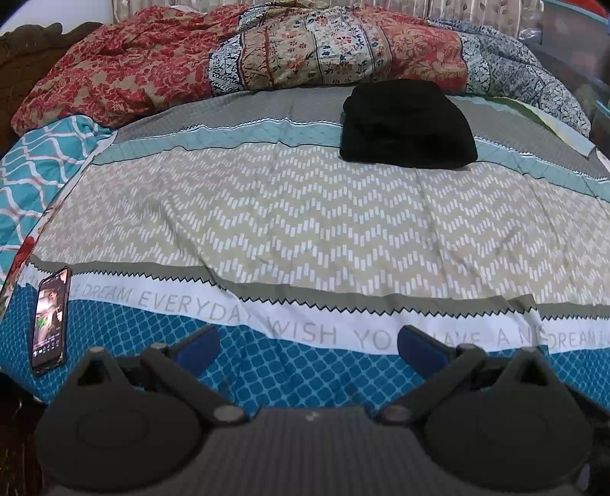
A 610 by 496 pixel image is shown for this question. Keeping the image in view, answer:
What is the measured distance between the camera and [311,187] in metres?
0.379

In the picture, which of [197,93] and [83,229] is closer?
[83,229]

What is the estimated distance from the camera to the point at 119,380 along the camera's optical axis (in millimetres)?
65

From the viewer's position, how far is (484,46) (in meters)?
0.528

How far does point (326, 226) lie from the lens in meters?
0.337

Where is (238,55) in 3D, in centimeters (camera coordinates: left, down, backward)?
(18.2, -50.5, -54.2)

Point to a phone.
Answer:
(52, 322)

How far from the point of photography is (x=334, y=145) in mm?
447

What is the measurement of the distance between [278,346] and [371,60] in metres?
0.650

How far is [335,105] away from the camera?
53.9cm

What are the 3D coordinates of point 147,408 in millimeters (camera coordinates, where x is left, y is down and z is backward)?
(41, 36, -55)

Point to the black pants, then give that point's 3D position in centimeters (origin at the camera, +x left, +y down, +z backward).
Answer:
(408, 124), at (-14.6, -21.1, -38.0)

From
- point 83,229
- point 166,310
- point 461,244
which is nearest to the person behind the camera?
point 166,310

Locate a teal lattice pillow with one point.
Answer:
(34, 164)

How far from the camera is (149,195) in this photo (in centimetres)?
36.5

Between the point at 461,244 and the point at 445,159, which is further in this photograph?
the point at 445,159

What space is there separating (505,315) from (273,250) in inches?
10.43

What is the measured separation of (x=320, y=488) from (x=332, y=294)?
0.805 feet

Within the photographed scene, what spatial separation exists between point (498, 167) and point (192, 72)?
706mm

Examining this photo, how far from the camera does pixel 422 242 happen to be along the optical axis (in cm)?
31.9
